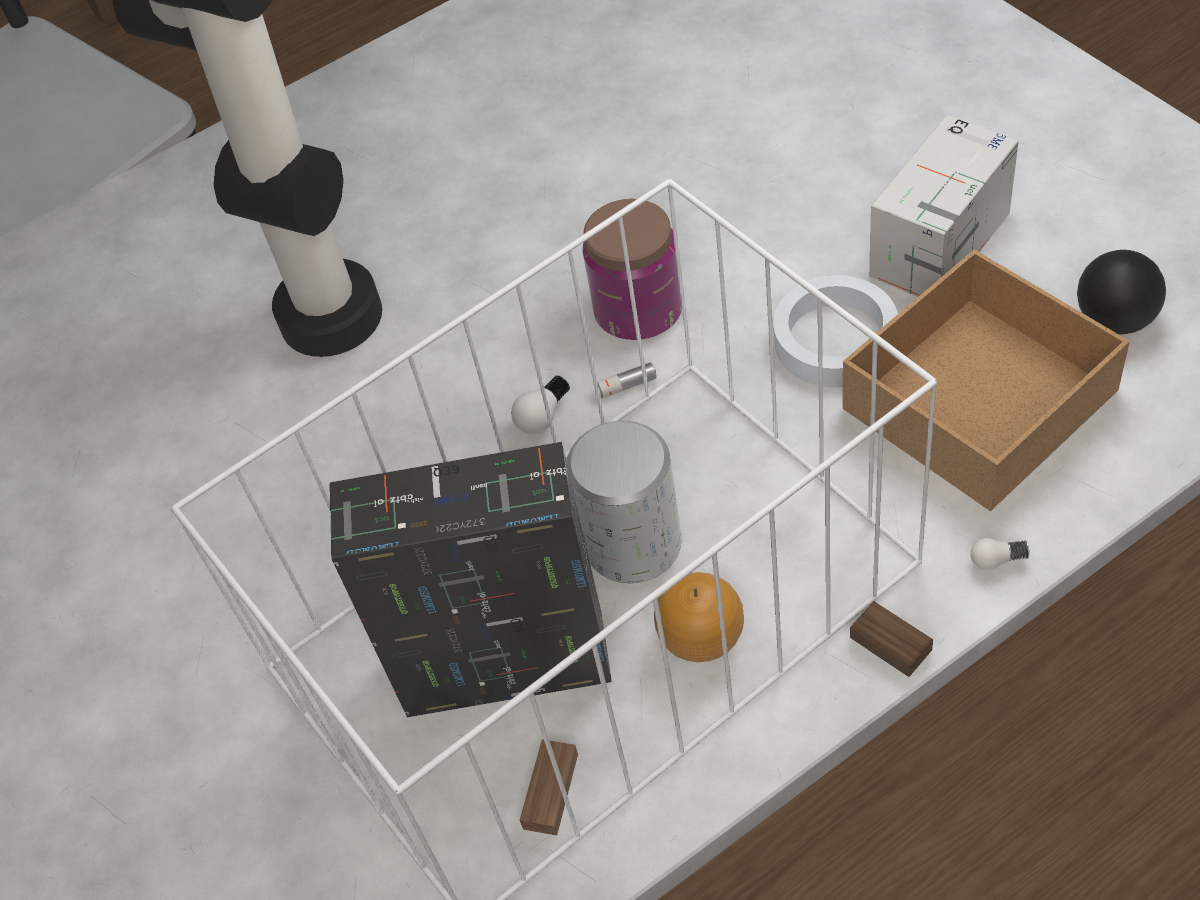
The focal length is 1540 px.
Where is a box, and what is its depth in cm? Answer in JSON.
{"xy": [941, 205], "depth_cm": 122.9}
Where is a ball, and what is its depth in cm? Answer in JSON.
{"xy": [1122, 291], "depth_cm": 118.7}
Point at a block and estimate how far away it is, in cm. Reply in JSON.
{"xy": [546, 789], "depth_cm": 104.3}
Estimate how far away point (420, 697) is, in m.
1.09
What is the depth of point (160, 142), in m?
2.11
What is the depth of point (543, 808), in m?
1.03
